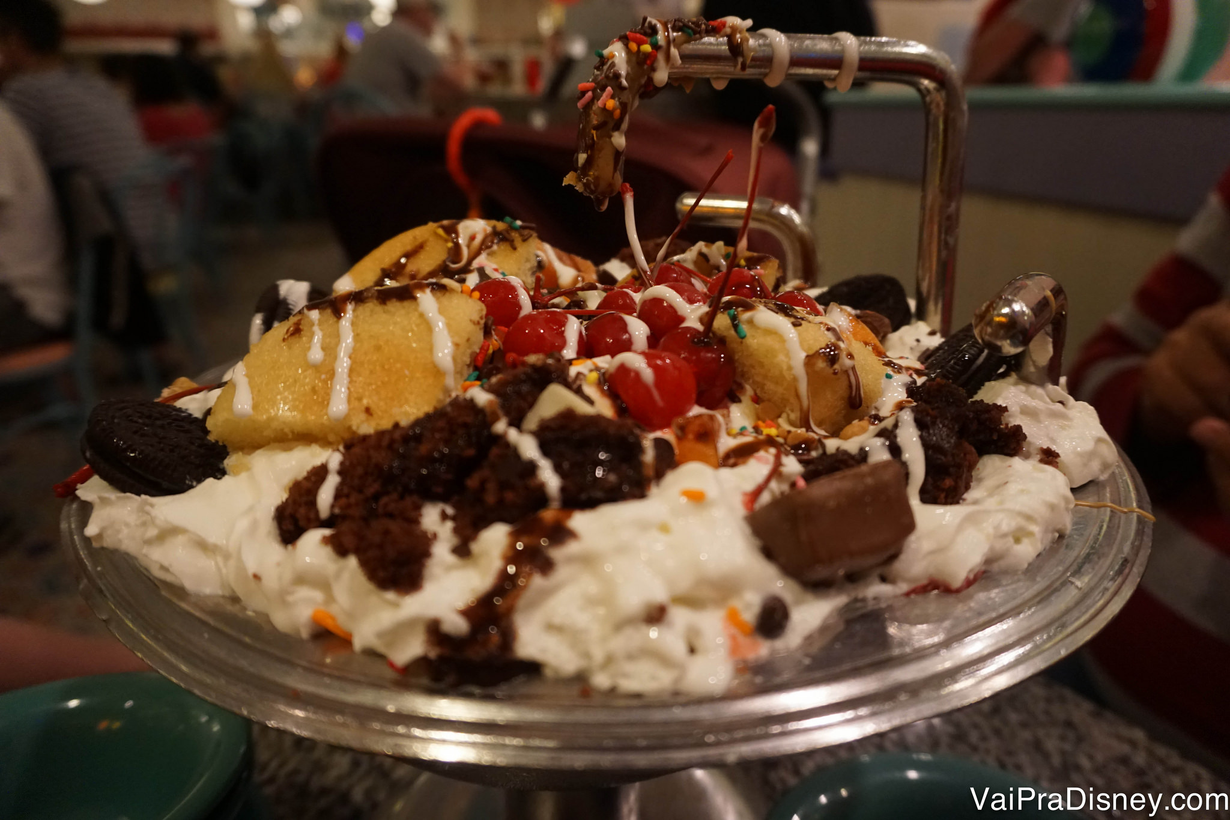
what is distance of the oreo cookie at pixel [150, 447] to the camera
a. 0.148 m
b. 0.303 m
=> b
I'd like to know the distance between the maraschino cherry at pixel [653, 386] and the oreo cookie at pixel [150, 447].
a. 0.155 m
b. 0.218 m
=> a
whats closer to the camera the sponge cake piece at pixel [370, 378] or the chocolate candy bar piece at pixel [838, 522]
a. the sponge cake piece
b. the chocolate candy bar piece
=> b
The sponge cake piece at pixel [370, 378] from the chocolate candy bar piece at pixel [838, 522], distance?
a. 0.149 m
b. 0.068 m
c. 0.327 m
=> a
